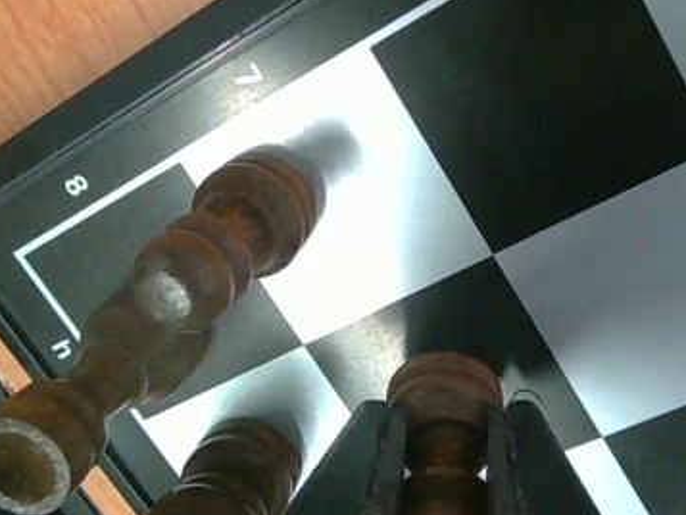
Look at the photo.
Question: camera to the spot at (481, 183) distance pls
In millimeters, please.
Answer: Around 96 mm.

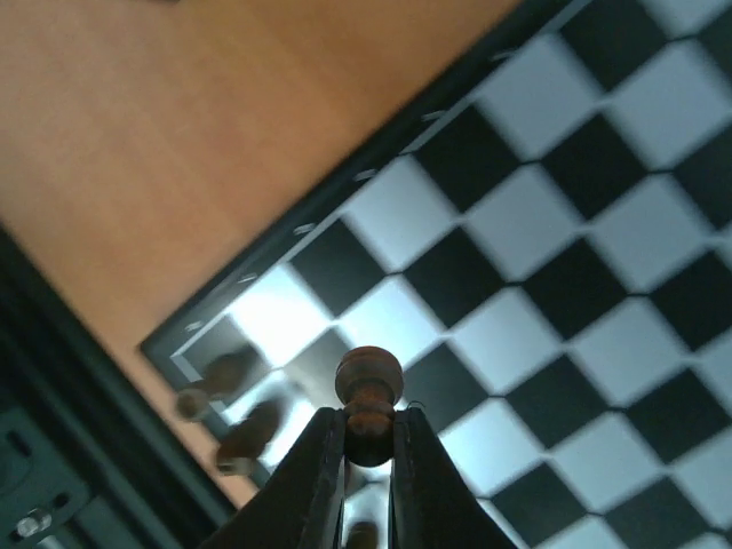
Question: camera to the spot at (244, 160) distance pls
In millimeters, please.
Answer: Around 193 mm.

